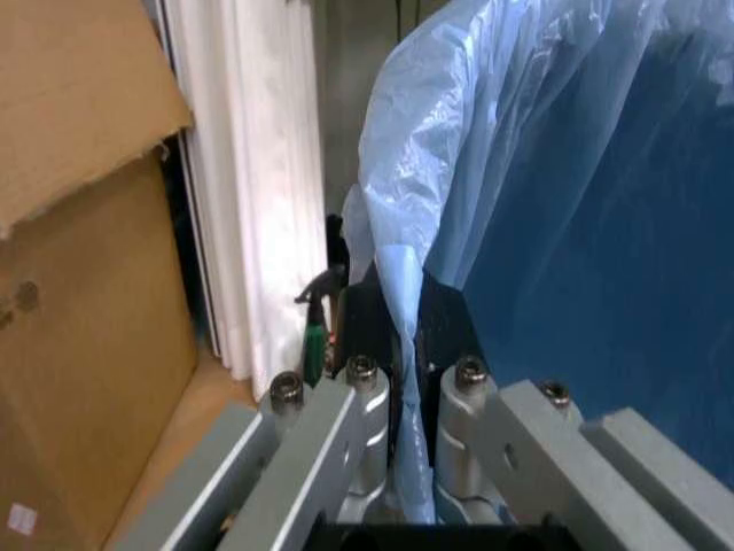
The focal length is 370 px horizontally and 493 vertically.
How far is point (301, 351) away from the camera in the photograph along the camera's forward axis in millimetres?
757

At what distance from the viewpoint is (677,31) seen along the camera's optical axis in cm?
15.2

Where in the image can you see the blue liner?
(459,171)

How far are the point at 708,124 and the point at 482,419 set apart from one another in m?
0.168

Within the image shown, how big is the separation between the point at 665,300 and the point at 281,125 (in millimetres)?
543

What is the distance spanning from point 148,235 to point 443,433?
649mm

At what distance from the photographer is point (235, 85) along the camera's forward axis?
0.552 m

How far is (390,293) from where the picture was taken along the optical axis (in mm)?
100

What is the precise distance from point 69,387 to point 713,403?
641mm

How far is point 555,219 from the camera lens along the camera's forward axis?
20.5 cm

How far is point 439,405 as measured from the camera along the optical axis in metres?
0.092

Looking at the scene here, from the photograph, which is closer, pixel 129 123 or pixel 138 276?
pixel 129 123

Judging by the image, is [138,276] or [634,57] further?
[138,276]

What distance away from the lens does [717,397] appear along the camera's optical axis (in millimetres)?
200

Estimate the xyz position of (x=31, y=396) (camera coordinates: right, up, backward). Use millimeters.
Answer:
(-389, -103, -434)

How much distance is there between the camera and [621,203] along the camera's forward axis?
198 mm

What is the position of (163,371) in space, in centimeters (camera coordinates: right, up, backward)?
(-36.5, -12.6, -67.5)

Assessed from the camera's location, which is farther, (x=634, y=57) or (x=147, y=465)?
(x=147, y=465)
